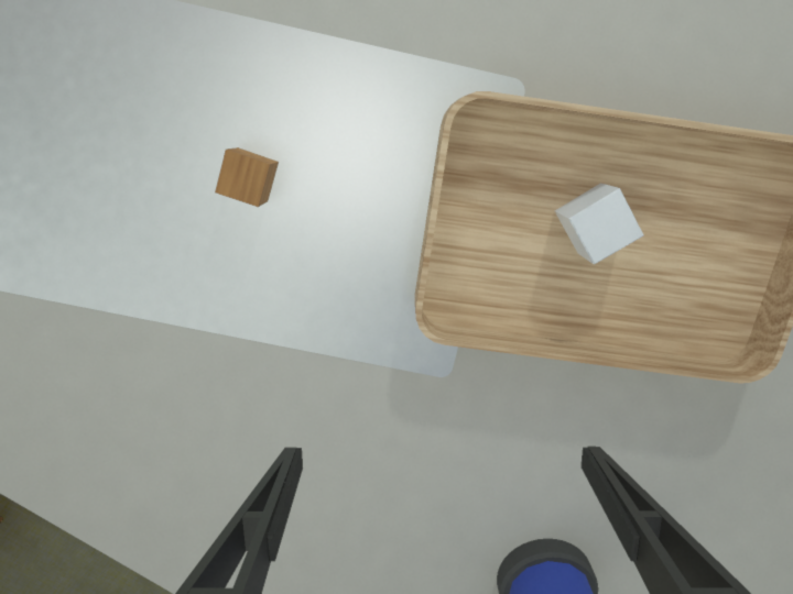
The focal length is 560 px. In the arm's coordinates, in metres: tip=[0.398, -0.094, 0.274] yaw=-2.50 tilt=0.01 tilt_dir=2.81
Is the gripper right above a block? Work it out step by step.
Block: pixel (599, 222)
Spot straight below the gripper: (414, 244)
Error right in the image ≈ 0.127 m
Error up in the image ≈ 0.023 m
Image right, in the arm's axes = (cos(yaw), sin(yaw)) = (cos(-2.50), sin(-2.50)) = (-0.801, -0.598)
Image up, in the arm's axes = (-sin(yaw), cos(yaw)) = (0.598, -0.801)
Move = error right × image right + error up × image up = 0.127 × (-0.801, -0.598) + 0.023 × (0.598, -0.801) = (-0.088, -0.094) m
Target = tip + move = (0.398, -0.094) + (-0.088, -0.094) = (0.310, -0.188) m
Distance to move = √((-0.088)² + (-0.094)²) = 0.129 m
Lined up (within 0.02 m)? 0.129 ≥ 0.02, so no
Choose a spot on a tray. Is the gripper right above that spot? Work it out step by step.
Tray: pixel (643, 294)
Spot straight below the gripper: (414, 244)
Error right in the image ≈ 0.181 m
Error up in the image ≈ -0.042 m
Image right, in the arm's axes = (cos(yaw), sin(yaw)) = (cos(-2.50), sin(-2.50)) = (-0.801, -0.598)
Image up, in the arm's axes = (-sin(yaw), cos(yaw)) = (0.598, -0.801)
Move = error right × image right + error up × image up = 0.181 × (-0.801, -0.598) + (-0.042) × (0.598, -0.801) = (-0.170, -0.075) m
Target = tip + move = (0.398, -0.094) + (-0.170, -0.075) = (0.228, -0.169) m
Distance to move = √((-0.170)² + (-0.075)²) = 0.186 m
Lined up (within 0.02 m)? 0.186 ≥ 0.02, so no
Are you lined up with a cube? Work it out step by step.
Cube: pixel (246, 176)
Spot straight below the gripper: (414, 244)
Error right in the image ≈ -0.118 m
Error up in the image ≈ 0.056 m
Image right, in the arm's axes = (cos(yaw), sin(yaw)) = (cos(-2.50), sin(-2.50)) = (-0.801, -0.598)
Image up, in the arm's axes = (-sin(yaw), cos(yaw)) = (0.598, -0.801)
Move = error right × image right + error up × image up = -0.118 × (-0.801, -0.598) + 0.056 × (0.598, -0.801) = (0.128, 0.026) m
Target = tip + move = (0.398, -0.094) + (0.128, 0.026) = (0.526, -0.068) m
Distance to move = √(0.128² + 0.026²) = 0.131 m
Lined up (within 0.02 m)? 0.131 ≥ 0.02, so no
